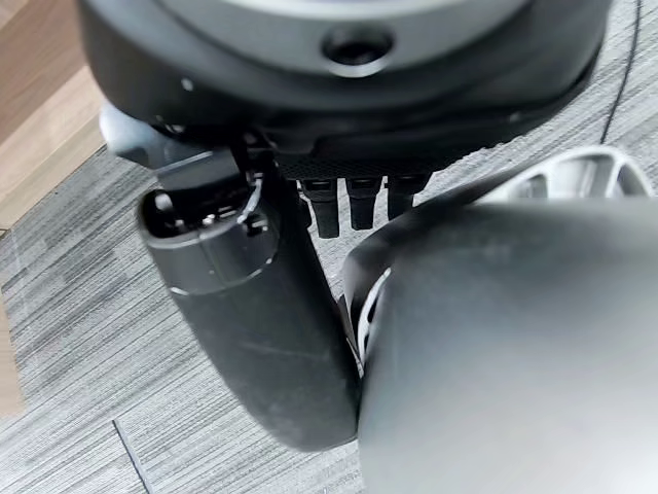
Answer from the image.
Q: Measure how far pixel (117,433) and pixel (334,101) are from each other. (Unit: mm)
A: Roughly 844 mm
Q: Tell me if pixel (496,231) is nearer to the camera than 180 mm. Reply YES or NO.
A: YES
Q: Say how far pixel (431,262) is from pixel (504,373). (Unit: mm)
A: Roughly 37 mm
